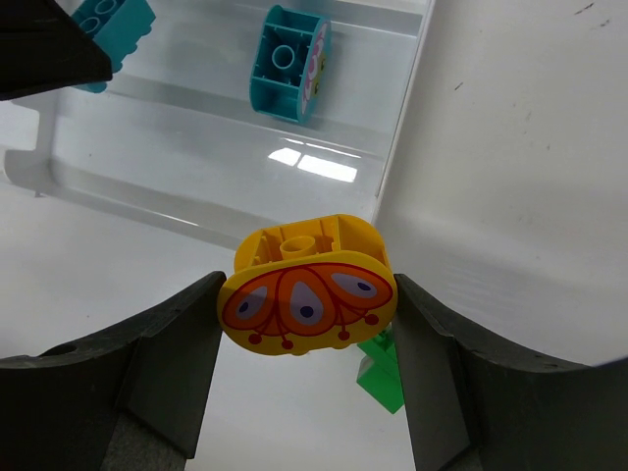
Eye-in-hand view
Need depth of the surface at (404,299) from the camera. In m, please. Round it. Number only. 0.12
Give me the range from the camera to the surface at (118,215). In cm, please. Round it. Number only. 30
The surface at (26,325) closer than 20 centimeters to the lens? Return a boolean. false
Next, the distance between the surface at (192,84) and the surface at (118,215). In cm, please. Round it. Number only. 12
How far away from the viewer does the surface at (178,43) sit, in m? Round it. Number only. 0.27
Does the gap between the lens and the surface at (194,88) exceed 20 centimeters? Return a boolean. true
